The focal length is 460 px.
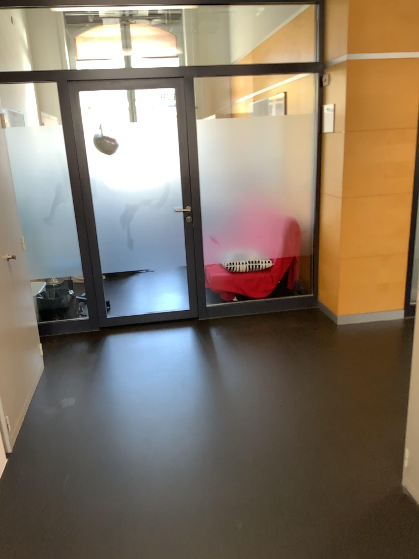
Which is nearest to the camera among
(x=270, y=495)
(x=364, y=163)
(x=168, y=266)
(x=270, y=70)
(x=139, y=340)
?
(x=270, y=495)

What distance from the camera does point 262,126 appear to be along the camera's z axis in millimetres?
3896

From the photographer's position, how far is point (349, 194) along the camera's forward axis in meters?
3.63

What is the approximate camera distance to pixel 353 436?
249 centimetres

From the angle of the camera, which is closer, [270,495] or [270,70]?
[270,495]

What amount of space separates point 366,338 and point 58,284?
2594 millimetres

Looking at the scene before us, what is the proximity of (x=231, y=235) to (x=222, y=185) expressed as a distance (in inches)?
17.8

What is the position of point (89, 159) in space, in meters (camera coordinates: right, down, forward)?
(-0.97, -0.92, 3.76)

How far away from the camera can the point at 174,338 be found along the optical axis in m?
3.84

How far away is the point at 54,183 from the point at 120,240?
27.5 inches

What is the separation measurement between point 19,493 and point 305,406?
1.61m

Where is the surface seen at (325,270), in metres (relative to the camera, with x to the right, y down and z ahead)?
(1.04, -0.02, 4.13)

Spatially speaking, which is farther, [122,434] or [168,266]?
[168,266]

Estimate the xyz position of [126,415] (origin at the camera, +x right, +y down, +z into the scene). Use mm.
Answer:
(-496, 855, 2801)

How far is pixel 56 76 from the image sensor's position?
3.57 meters

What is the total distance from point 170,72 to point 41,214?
5.04 feet

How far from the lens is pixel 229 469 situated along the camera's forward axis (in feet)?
7.53

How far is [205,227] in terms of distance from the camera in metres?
4.05

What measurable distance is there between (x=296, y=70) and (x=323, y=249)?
150 centimetres

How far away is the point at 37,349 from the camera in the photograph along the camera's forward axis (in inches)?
121

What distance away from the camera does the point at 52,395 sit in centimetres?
306

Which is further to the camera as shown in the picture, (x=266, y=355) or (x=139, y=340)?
(x=139, y=340)

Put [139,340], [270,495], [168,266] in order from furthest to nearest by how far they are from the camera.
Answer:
[168,266] → [139,340] → [270,495]
